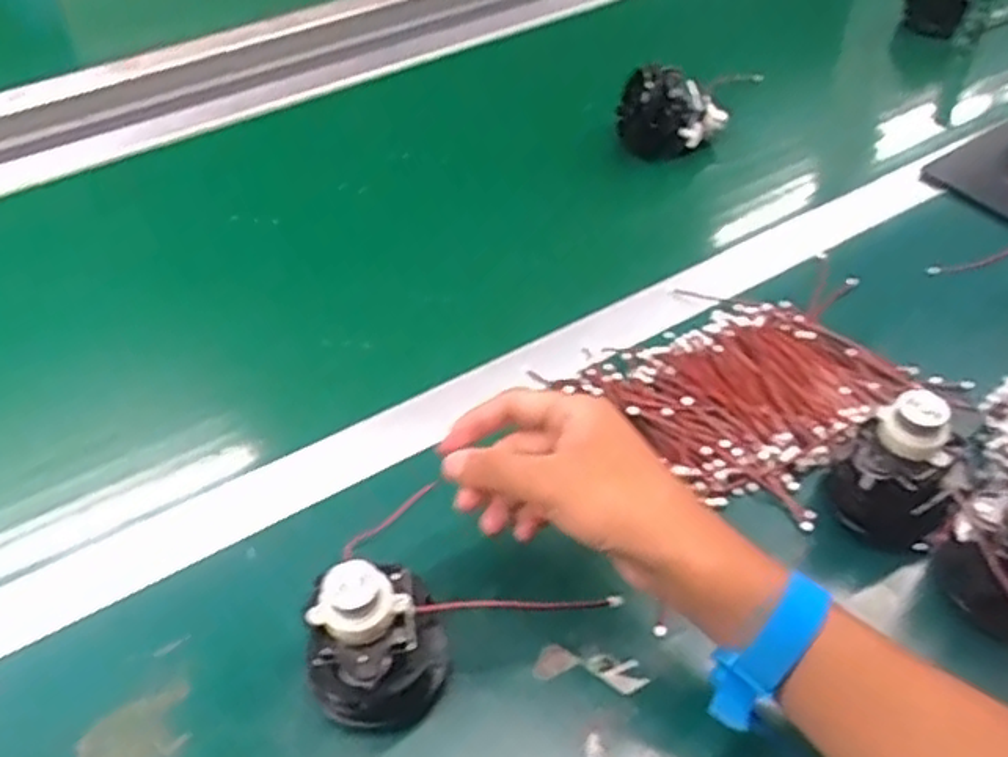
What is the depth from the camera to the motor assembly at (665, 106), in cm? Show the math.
Edge pixels: (615, 114), (729, 114)
True size across the view ≈ 10.0 cm
Size in pixels = 729 − 615 = 114 px
Focal length ≈ 890 px
Depth = focal length × true size / size in pixels = 890 × 10.0 / 114 = 78.1 cm
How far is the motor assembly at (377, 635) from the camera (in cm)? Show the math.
Edge pixels: (372, 562), (372, 732)
True size across the view ≈ 8.0 cm
Size in pixels = 732 − 562 = 170 px
Depth = focal length × true size / size in pixels = 890 × 8.0 / 170 = 41.9 cm
